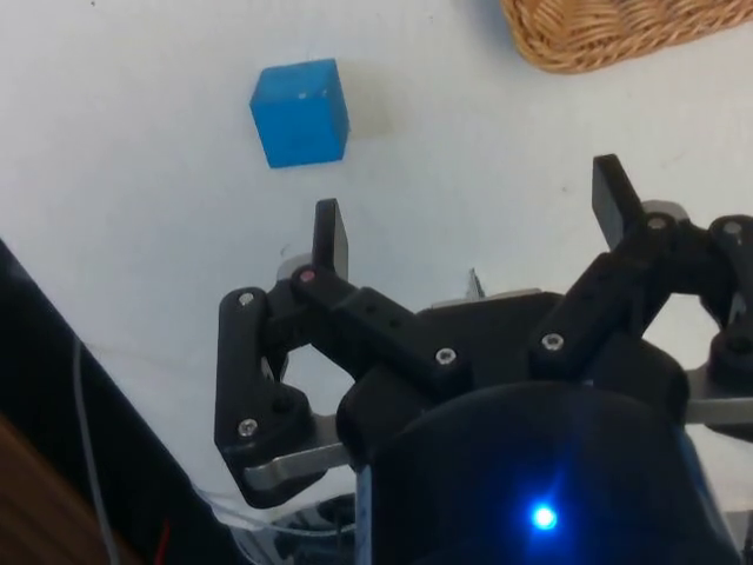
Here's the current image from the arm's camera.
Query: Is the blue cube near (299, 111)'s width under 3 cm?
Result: nope
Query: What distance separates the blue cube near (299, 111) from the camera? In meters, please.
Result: I'd estimate 0.444 m.
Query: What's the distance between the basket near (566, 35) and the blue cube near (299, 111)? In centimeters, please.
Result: Somewhere around 16.2 cm.
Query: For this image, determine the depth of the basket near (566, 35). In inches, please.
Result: The basket near (566, 35) sits about 15.8 in away.
